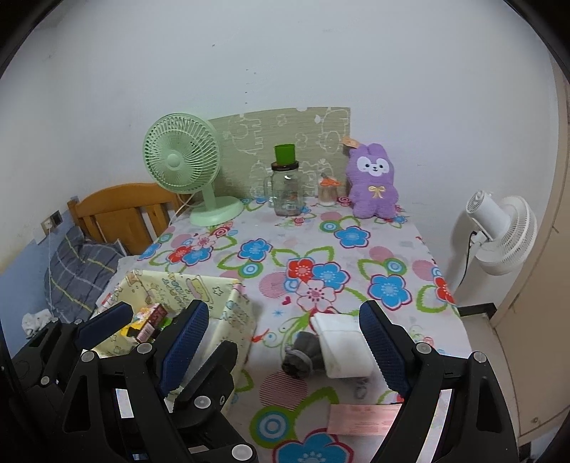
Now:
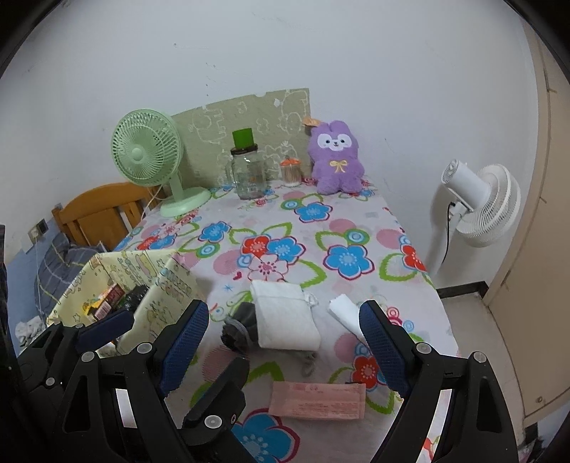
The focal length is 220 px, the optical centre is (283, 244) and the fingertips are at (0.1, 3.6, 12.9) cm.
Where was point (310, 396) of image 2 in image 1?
[364, 416]
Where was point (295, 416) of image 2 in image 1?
[351, 434]
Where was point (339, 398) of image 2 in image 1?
[387, 416]
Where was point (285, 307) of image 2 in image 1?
[346, 340]
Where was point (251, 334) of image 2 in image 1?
[314, 364]
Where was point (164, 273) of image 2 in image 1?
[230, 306]
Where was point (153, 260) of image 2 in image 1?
[208, 286]
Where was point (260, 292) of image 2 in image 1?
[325, 326]
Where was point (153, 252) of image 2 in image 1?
[207, 277]
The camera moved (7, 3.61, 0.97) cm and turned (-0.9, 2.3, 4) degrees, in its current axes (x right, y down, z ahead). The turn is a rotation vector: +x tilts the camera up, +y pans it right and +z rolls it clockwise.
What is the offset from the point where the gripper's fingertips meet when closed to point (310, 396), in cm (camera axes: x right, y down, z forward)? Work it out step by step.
Same point in image 1: (364, 416)
Lens distortion: too large to triangulate
Depth by eye ≈ 17.2 cm
Right of the camera ≈ 2.6 cm
Down from the camera ≈ 14.6 cm
From the fingertips = (right, down, depth) - fingertips = (2.6, 14.6, 17.2) - (0.1, 3.6, 12.9) = (2.5, 11.0, 4.3) cm
If I closed now, would that point be between the fingertips? no
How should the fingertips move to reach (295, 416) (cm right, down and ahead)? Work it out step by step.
Same point in image 1: (351, 434)
Lens distortion: too large to triangulate
Depth by eye ≈ 15.9 cm
Right of the camera ≈ 1.1 cm
Down from the camera ≈ 16.1 cm
From the fingertips = (right, down, depth) - fingertips = (1.1, 16.1, 15.9) - (0.1, 3.6, 12.9) = (1.0, 12.5, 3.0) cm
If I closed now, would that point be between the fingertips? no
